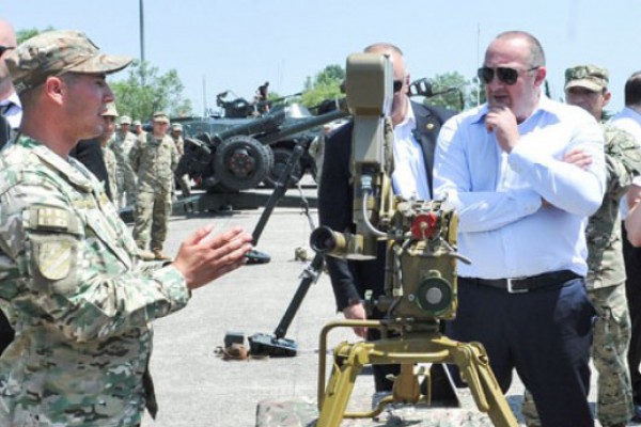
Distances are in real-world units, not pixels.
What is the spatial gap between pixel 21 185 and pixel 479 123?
190 cm

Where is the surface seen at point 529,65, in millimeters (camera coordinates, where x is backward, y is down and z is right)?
(-3713, -519, 733)

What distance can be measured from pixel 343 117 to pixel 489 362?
14.4 meters

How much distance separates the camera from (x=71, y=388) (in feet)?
8.58

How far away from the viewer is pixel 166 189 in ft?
48.5

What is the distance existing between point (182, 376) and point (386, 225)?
411 centimetres

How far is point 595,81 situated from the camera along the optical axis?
5.10 metres

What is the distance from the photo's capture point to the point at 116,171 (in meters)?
18.0

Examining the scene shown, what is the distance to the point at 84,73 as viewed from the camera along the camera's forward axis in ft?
8.74

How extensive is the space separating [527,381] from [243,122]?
19682mm

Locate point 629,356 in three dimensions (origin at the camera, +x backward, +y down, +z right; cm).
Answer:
(-552, 74, 161)

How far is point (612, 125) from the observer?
500 cm

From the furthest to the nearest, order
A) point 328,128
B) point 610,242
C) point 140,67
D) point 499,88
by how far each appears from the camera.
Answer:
point 140,67
point 328,128
point 610,242
point 499,88

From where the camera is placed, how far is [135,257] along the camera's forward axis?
2.82 m

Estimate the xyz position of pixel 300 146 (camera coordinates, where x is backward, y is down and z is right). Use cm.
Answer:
(-722, -46, -13)

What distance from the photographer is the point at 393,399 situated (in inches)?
132

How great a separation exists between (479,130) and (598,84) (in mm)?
1496

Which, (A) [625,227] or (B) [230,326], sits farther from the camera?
(B) [230,326]

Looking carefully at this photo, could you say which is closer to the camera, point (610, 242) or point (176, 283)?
point (176, 283)

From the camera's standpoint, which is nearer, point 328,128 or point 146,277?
point 146,277

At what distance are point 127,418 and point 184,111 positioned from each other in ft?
140

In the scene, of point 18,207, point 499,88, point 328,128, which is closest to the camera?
point 18,207

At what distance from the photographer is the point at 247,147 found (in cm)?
1945
